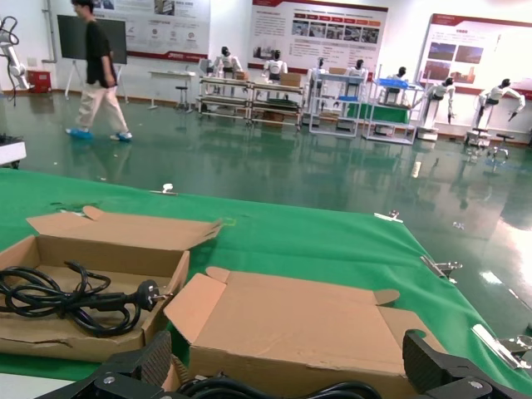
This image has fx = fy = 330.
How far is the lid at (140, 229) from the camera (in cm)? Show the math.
Real size ≈ 30.9 cm
Opposite edges: (36, 217), (213, 238)
Size in the image = √((213 - 36)² + (238 - 217)²) = 178 px
Depth = focal length · real size / size in the image = 330 · 30.9 / 178 = 57.3 cm
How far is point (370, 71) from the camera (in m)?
6.342
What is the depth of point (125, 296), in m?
0.392
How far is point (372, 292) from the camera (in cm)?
50.6
